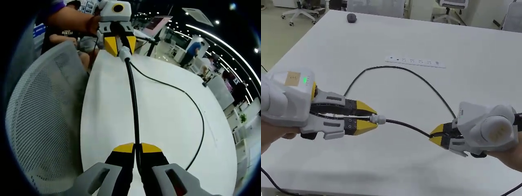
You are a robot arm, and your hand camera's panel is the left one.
From the viewpoint of this photo, pixel [168, 100] is 34.6cm away.
From the lens, pixel [90, 125] is about 19.5cm away.
The gland near [125, 51] and pixel [71, 56] are 21.7cm apart.
Between pixel [103, 58] and the gland near [125, 51], the one that comes first in depth is the gland near [125, 51].
Judging by eye, pixel [182, 162] is 18.8cm from the camera.
As for pixel [78, 71] and pixel [71, 56], the farther away is pixel [78, 71].
In camera coordinates, pixel [109, 102] has a depth of 25.7cm.
